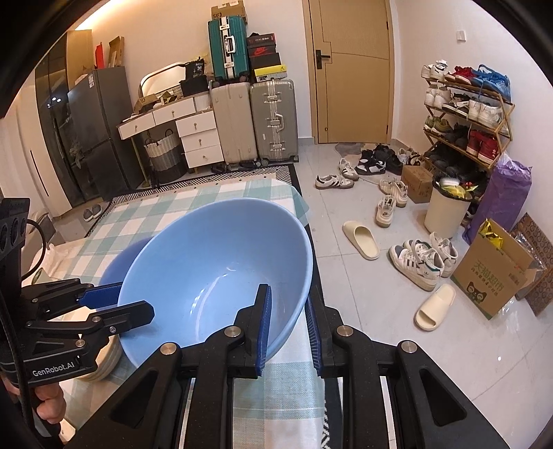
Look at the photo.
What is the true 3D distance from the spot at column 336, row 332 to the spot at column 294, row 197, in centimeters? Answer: Estimated: 54.2 centimeters.
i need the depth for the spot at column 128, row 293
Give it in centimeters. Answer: Roughly 15.3 centimeters.
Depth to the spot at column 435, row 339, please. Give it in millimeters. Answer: It's 657 millimeters away.
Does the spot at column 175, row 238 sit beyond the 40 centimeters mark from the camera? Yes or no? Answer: No
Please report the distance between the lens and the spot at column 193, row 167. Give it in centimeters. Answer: 191.8 centimeters from the camera.
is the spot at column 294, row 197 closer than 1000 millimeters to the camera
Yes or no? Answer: Yes
